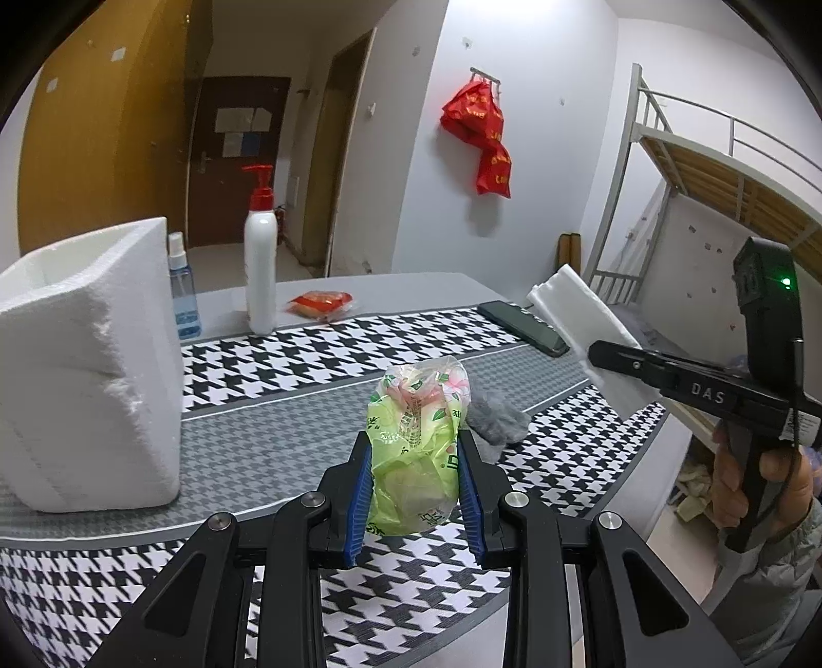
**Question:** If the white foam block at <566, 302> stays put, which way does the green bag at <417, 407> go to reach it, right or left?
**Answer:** right

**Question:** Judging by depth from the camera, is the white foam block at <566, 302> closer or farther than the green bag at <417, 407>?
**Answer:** farther

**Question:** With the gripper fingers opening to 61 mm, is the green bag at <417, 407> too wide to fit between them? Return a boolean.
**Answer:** false

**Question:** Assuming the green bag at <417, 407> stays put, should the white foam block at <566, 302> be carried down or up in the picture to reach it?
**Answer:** down

